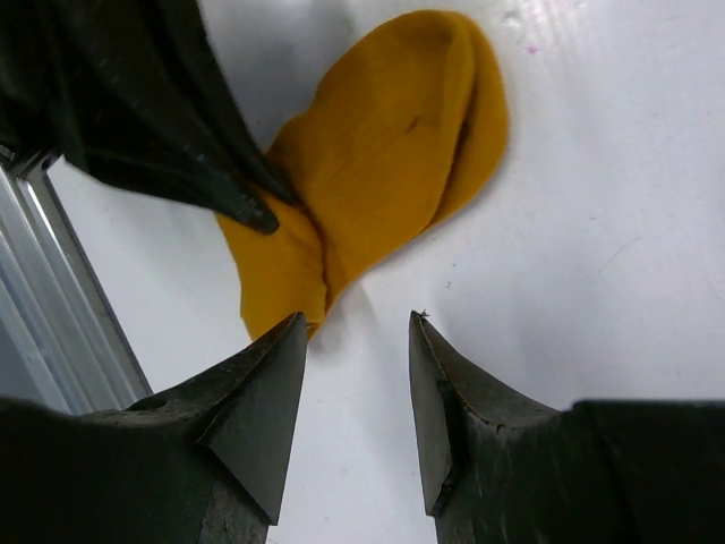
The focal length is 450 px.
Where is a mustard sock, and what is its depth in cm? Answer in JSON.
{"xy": [399, 138], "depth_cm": 19.6}
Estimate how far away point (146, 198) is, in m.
0.258
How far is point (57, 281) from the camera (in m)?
0.298
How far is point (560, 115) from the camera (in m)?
0.181
